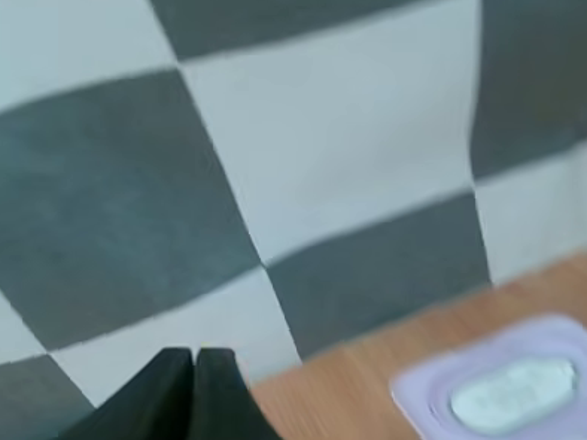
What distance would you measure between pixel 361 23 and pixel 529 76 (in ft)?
0.379

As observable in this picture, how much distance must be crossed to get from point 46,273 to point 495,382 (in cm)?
26.4

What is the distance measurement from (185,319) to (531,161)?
25.8 centimetres

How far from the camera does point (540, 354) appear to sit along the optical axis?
12.08 inches

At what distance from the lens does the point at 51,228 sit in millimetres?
336

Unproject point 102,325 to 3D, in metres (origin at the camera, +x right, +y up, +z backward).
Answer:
(-0.128, -0.071, -0.379)

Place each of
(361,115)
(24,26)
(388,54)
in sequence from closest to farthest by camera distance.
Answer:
(24,26), (388,54), (361,115)

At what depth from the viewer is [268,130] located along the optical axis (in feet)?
1.100

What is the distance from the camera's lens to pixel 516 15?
0.308m

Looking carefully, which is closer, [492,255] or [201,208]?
[201,208]

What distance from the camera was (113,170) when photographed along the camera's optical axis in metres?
0.330

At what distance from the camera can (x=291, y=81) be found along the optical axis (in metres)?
0.313

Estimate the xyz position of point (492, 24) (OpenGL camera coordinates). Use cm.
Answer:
(10.3, 10.2, -30.8)

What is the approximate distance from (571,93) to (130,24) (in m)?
0.265

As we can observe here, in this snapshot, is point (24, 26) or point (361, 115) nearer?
point (24, 26)

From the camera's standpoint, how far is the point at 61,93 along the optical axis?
29.8 cm

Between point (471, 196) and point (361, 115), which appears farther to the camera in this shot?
point (471, 196)

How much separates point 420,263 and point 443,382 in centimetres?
13.4

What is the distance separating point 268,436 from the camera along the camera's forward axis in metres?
0.079

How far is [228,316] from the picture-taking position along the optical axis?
1.317ft

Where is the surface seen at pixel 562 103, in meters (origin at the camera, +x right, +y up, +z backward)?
(0.167, 0.072, -0.369)

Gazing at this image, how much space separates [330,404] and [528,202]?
0.655 ft

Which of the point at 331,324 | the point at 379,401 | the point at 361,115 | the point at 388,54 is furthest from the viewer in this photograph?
the point at 331,324
